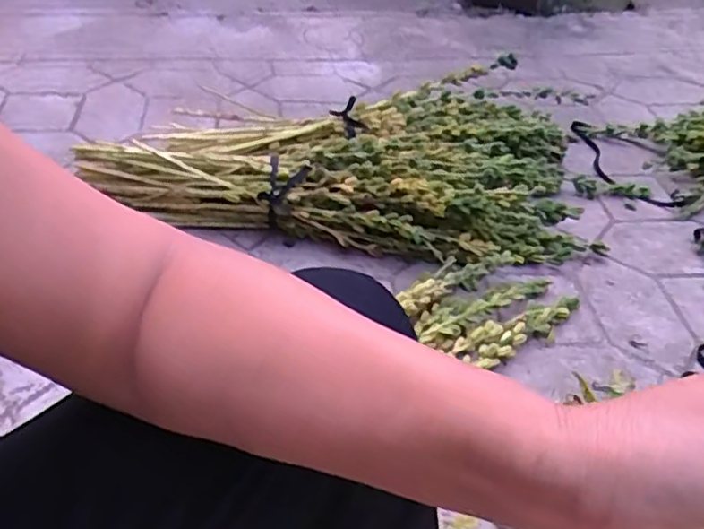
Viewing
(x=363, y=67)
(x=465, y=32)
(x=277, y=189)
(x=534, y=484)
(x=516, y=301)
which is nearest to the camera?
(x=534, y=484)

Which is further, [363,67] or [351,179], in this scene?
[363,67]

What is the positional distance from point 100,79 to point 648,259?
1364mm

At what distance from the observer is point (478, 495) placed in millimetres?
246

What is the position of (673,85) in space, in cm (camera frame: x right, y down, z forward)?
(80.0, -44.4, 159.2)

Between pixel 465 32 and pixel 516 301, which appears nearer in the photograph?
pixel 516 301

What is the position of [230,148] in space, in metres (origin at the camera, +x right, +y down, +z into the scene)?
(-0.233, -0.223, 1.230)

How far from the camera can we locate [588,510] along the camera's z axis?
0.724ft

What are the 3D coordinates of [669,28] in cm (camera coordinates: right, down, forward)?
(89.0, -66.1, 179.4)

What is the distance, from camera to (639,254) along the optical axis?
1208 mm

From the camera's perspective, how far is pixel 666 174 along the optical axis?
1.347 m

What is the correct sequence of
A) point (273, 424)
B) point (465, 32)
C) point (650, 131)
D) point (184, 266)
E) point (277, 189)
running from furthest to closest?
1. point (465, 32)
2. point (650, 131)
3. point (277, 189)
4. point (184, 266)
5. point (273, 424)

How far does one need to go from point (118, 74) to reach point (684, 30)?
60.71 inches

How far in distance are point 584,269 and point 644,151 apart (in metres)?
0.512

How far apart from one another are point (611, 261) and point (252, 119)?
75.2 centimetres

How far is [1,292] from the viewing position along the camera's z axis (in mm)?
300

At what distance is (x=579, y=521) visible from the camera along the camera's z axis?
8.83 inches

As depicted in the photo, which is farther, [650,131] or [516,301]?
[650,131]

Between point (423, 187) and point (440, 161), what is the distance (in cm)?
9.8

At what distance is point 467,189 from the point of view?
1.144m

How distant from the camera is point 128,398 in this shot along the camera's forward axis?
1.065ft

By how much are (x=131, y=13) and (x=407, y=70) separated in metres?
0.905

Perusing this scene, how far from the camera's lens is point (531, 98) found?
1.452m
